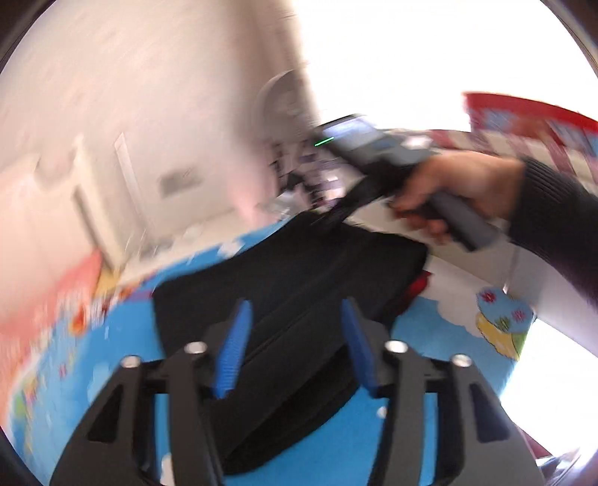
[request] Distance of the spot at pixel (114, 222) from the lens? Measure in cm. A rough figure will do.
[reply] around 69 cm
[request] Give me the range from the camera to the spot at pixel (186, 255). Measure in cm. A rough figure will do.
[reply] around 65 cm
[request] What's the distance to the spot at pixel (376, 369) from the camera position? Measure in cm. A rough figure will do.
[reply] around 7 cm
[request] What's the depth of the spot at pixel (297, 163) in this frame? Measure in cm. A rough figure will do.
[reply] around 88 cm
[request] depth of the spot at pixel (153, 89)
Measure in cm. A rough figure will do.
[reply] around 62 cm
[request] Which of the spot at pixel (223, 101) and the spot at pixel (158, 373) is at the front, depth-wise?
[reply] the spot at pixel (158, 373)
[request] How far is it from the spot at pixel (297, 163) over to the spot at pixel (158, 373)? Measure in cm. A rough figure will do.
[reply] around 90 cm
